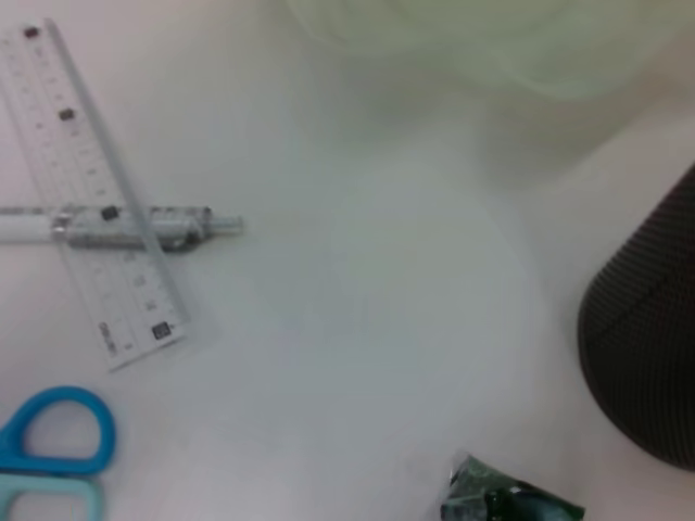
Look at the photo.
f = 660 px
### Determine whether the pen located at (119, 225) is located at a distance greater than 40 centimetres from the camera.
no

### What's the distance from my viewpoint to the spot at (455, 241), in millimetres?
238 millimetres

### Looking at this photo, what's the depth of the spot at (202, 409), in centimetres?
21.6 centimetres

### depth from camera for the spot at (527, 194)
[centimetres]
24.4 centimetres

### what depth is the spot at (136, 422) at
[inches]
8.5 inches

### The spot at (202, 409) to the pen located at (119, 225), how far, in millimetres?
72 millimetres

